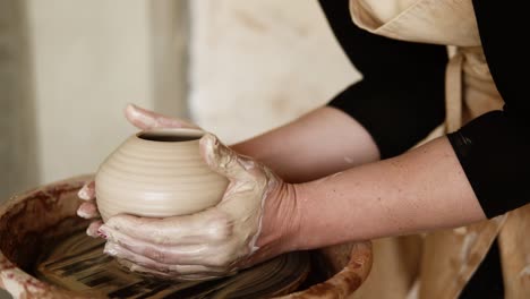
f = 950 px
how long is the clay pot @ (157,176) actually, not in the image
(Unit: centimetres)
Answer: Best guess, 12.5 cm.
